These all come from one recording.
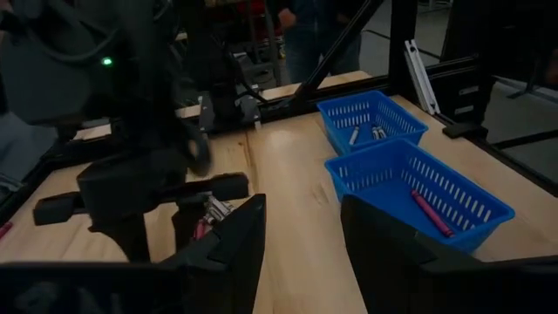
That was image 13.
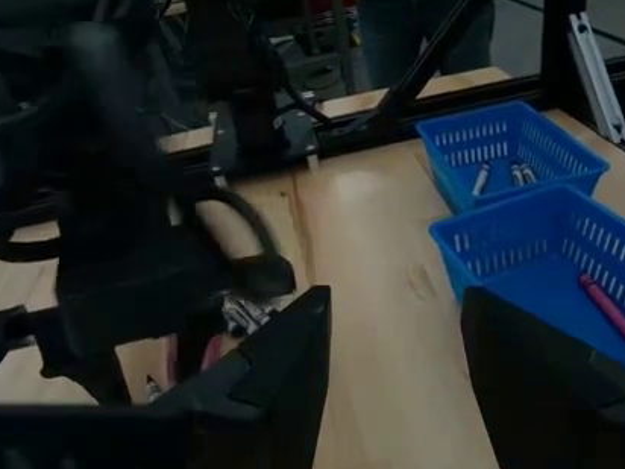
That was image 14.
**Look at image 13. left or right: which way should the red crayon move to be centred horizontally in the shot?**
Left.

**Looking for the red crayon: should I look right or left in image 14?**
Right.

